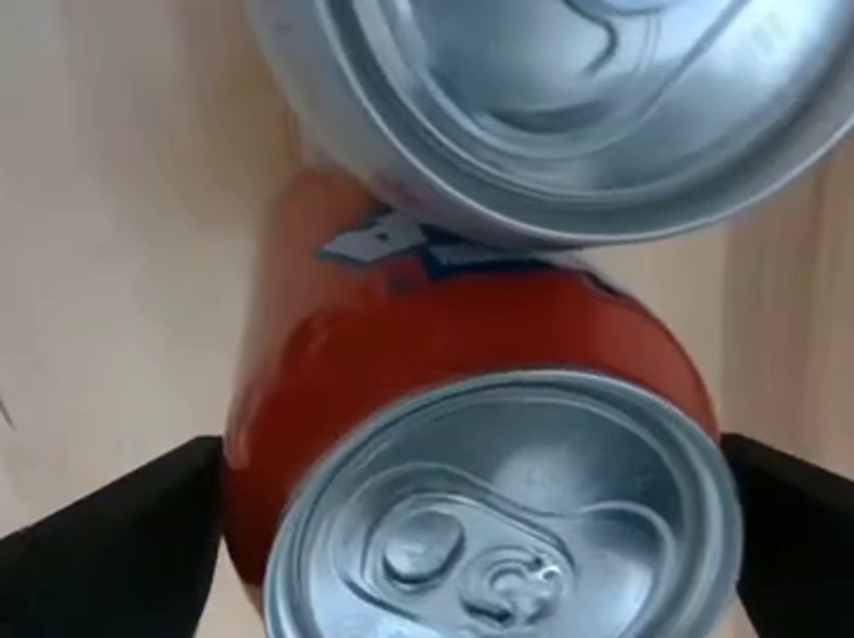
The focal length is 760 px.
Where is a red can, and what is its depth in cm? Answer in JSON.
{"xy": [480, 517], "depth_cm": 8.4}
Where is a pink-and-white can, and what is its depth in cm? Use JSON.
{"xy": [597, 24], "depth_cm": 7.6}
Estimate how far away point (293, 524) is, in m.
0.081
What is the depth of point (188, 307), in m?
0.188
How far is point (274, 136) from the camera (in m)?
0.174
